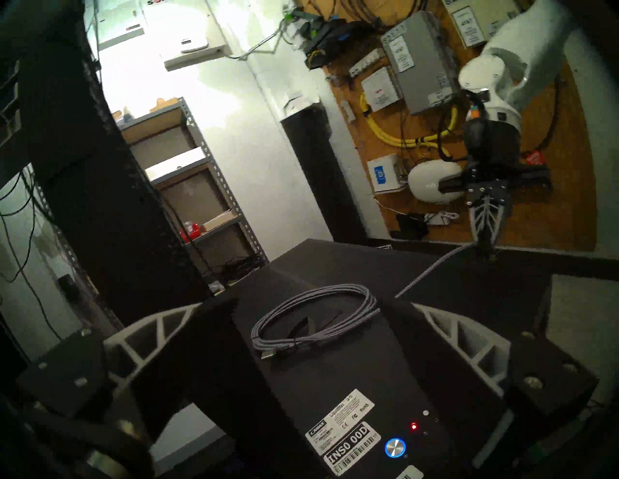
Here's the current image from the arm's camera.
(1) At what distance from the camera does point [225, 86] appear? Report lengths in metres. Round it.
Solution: Estimated at 1.60m.
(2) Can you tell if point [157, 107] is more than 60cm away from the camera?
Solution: yes
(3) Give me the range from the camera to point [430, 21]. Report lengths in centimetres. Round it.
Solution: Estimated at 70cm.
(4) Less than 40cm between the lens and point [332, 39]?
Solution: no
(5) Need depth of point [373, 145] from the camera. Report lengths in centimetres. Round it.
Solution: Approximately 139cm.
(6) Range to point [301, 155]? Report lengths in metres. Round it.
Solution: The depth is 1.72m.
